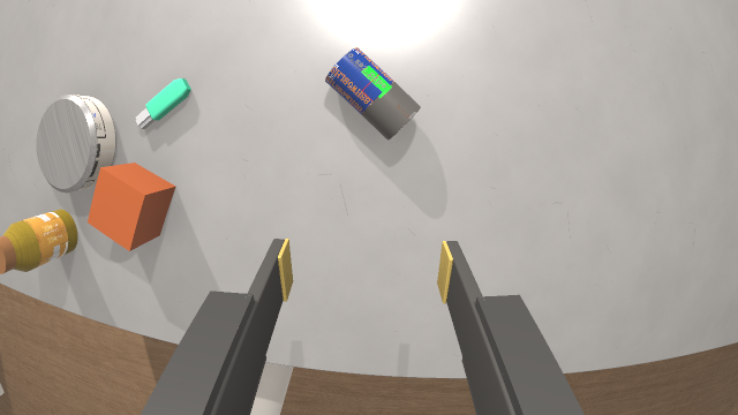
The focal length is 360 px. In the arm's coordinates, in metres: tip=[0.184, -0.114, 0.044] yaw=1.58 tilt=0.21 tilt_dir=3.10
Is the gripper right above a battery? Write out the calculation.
Battery: at (371, 92)
Going straight down, the gripper lands at: (364, 212)
Offset right in the picture ~ 0.003 m
Offset up in the picture ~ 0.085 m
Picture right, in the arm's axes = (cos(yaw), sin(yaw)) = (cos(1.58), sin(1.58)) = (-0.009, 1.000)
Picture up, in the arm's axes = (-sin(yaw), cos(yaw)) = (-1.000, -0.009)
Move = offset right * picture right + offset up * picture up = 0.003 * (-0.009, 1.000) + 0.085 * (-1.000, -0.009) = (-0.085, 0.002) m
Goal = tip + move = (0.184, -0.114) + (-0.085, 0.002) = (0.099, -0.112) m
Length of the move = sqrt((-0.085)**2 + 0.002**2) = 0.085 m
Lined up (within 0.02 m)? 0.085 >= 0.02, so no
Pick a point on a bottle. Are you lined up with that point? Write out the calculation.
Bottle: at (37, 241)
Going straight down, the gripper lands at: (364, 212)
Offset right in the picture ~ -0.284 m
Offset up in the picture ~ -0.020 m
Picture right, in the arm's axes = (cos(yaw), sin(yaw)) = (cos(1.58), sin(1.58)) = (-0.009, 1.000)
Picture up, in the arm's axes = (-sin(yaw), cos(yaw)) = (-1.000, -0.009)
Move = offset right * picture right + offset up * picture up = -0.284 * (-0.009, 1.000) + (-0.020) * (-1.000, -0.009) = (0.023, -0.284) m
Goal = tip + move = (0.184, -0.114) + (0.023, -0.284) = (0.207, -0.398) m
Length of the move = sqrt(0.023**2 + (-0.284)**2) = 0.285 m
Lined up (within 0.02 m)? 0.285 >= 0.02, so no
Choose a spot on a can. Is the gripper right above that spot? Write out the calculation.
Can: at (75, 142)
Going straight down, the gripper lands at: (364, 212)
Offset right in the picture ~ -0.239 m
Offset up in the picture ~ 0.061 m
Picture right, in the arm's axes = (cos(yaw), sin(yaw)) = (cos(1.58), sin(1.58)) = (-0.009, 1.000)
Picture up, in the arm's axes = (-sin(yaw), cos(yaw)) = (-1.000, -0.009)
Move = offset right * picture right + offset up * picture up = -0.239 * (-0.009, 1.000) + 0.061 * (-1.000, -0.009) = (-0.059, -0.240) m
Goal = tip + move = (0.184, -0.114) + (-0.059, -0.240) = (0.125, -0.354) m
Length of the move = sqrt((-0.059)**2 + (-0.240)**2) = 0.247 m
Lined up (within 0.02 m)? 0.247 >= 0.02, so no
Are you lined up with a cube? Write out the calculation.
Cube: at (129, 204)
Going straight down, the gripper lands at: (364, 212)
Offset right in the picture ~ -0.171 m
Offset up in the picture ~ 0.013 m
Picture right, in the arm's axes = (cos(yaw), sin(yaw)) = (cos(1.58), sin(1.58)) = (-0.009, 1.000)
Picture up, in the arm's axes = (-sin(yaw), cos(yaw)) = (-1.000, -0.009)
Move = offset right * picture right + offset up * picture up = -0.171 * (-0.009, 1.000) + 0.013 * (-1.000, -0.009) = (-0.011, -0.171) m
Goal = tip + move = (0.184, -0.114) + (-0.011, -0.171) = (0.173, -0.285) m
Length of the move = sqrt((-0.011)**2 + (-0.171)**2) = 0.171 m
Lined up (within 0.02 m)? 0.171 >= 0.02, so no
